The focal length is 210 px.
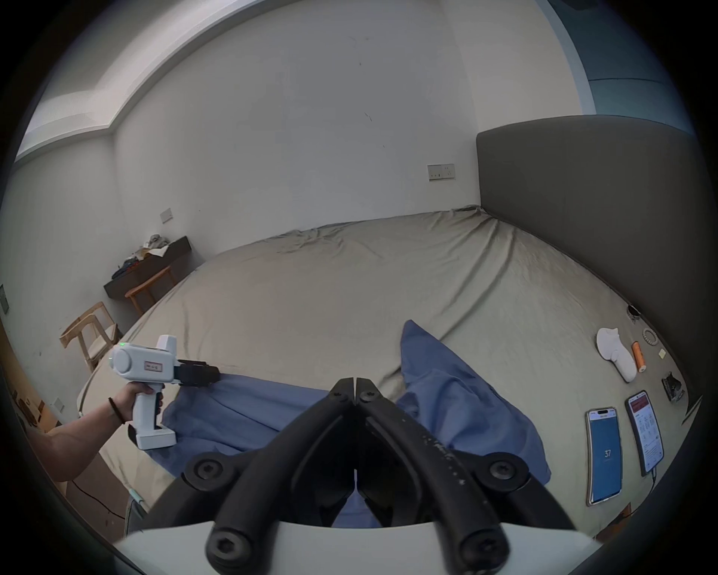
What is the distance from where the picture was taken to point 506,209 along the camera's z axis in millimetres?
875

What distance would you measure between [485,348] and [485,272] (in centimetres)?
29.1

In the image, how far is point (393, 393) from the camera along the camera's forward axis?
0.988 ft

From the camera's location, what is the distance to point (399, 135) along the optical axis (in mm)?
1041

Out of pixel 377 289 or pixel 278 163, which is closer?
pixel 377 289

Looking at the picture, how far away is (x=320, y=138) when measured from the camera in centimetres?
107.3

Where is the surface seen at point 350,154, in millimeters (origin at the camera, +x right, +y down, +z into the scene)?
(-49, -806, 1118)

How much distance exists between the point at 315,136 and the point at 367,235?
0.736 m

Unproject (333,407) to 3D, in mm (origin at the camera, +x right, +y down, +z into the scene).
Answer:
(-10, 48, 77)

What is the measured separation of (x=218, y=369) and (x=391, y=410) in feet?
1.490

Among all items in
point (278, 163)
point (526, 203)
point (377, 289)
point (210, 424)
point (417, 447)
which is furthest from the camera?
point (278, 163)

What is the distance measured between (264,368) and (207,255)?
1.622m

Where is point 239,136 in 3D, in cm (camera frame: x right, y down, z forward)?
(-80.7, -101.8, 104.5)

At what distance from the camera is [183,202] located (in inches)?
49.47

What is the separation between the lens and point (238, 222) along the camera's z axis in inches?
53.43

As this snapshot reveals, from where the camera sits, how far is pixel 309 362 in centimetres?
38.6

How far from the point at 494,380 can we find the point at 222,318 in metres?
0.726

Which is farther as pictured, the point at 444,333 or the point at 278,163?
the point at 278,163

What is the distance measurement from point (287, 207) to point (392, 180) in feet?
2.325

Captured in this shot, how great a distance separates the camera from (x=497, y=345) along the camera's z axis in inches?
12.96

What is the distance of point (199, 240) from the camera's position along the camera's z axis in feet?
4.692

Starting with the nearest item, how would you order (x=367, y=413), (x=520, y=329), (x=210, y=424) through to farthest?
(x=367, y=413), (x=210, y=424), (x=520, y=329)

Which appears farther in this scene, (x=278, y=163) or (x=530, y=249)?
(x=278, y=163)
